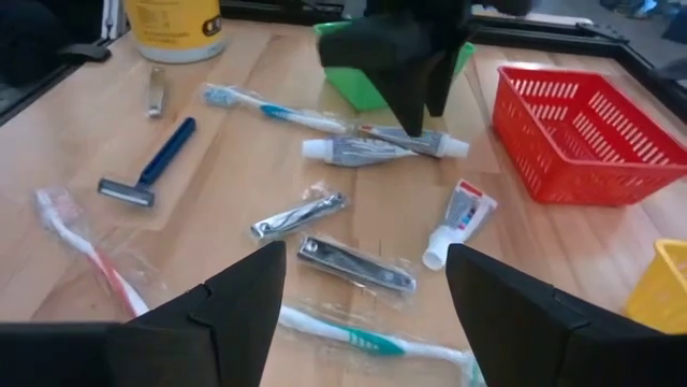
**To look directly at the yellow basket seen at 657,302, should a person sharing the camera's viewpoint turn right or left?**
right

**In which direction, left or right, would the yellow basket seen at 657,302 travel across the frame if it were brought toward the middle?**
left

